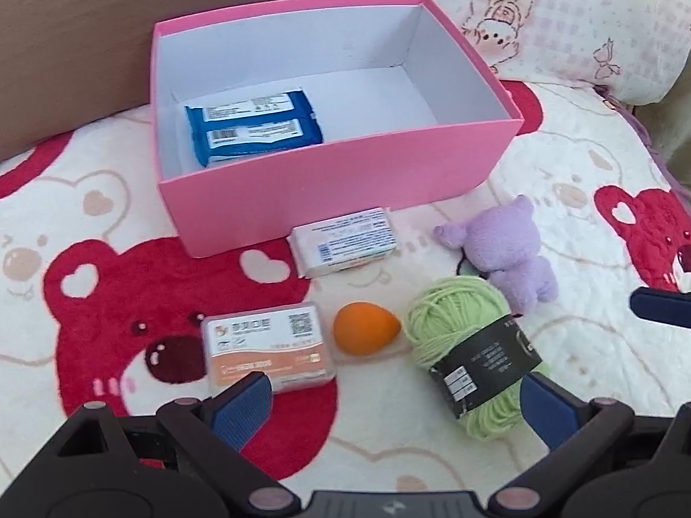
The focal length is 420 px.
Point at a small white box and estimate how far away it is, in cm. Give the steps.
Pixel: (343, 241)
Endpoints: (294, 255), (392, 229)
Size in pixels = √((392 − 294)² + (255 − 229)²) = 101 px
Actual size ≈ 8.7 cm
Depth = focal length × actual size ÷ size in pixels = 420 × 8.7 ÷ 101 = 36.2 cm
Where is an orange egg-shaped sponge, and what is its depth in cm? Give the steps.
Pixel: (364, 328)
Endpoints: (335, 316), (390, 343)
Size in pixels = √((390 − 335)² + (343 − 316)²) = 61 px
Actual size ≈ 4.6 cm
Depth = focal length × actual size ÷ size in pixels = 420 × 4.6 ÷ 61 = 31.7 cm
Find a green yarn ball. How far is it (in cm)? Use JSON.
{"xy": [466, 347], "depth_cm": 27.6}
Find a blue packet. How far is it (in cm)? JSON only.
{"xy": [255, 131], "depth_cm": 37.1}
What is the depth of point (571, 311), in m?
0.379
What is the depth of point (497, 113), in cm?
35.3
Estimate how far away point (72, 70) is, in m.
0.285
